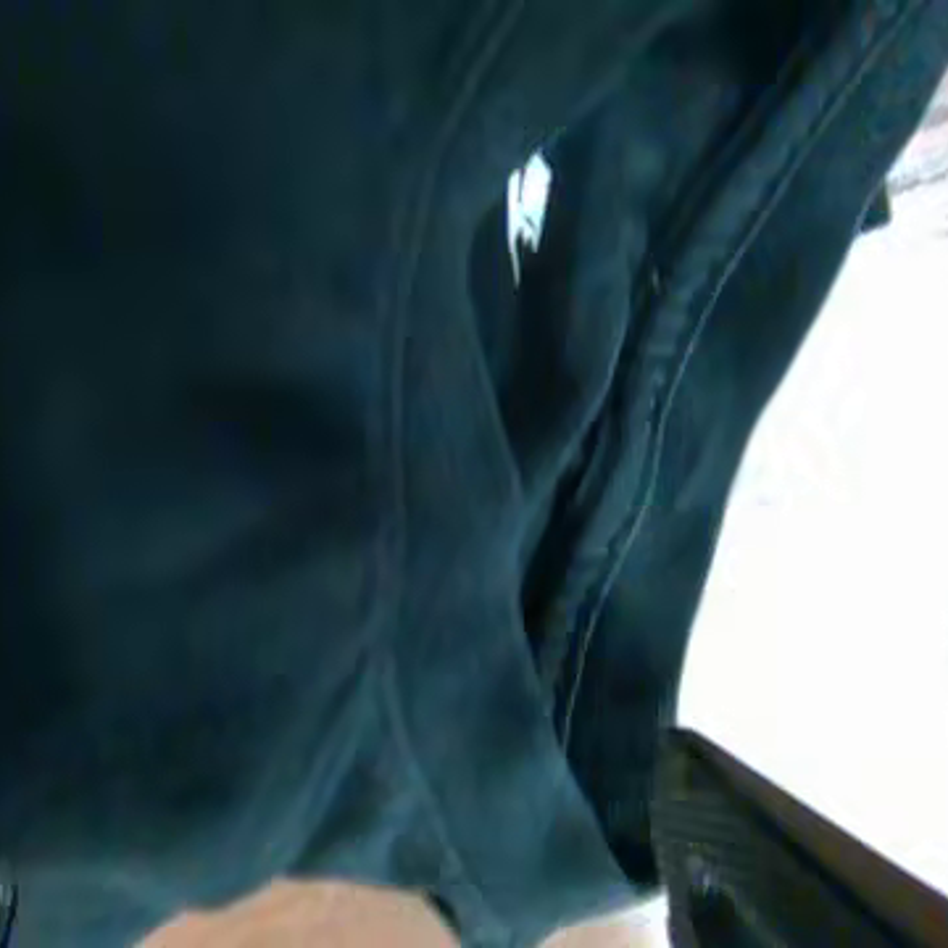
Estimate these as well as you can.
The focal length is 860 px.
Prompt: alignment move for the fabric at <111, 535> in millimetres?
Response: left 34 mm, up 12 mm

Prompt: How much further along its pointing direction must the tool tip go to reach the level of the fabric at <111, 535> in millimetres?
Response: around 33 mm

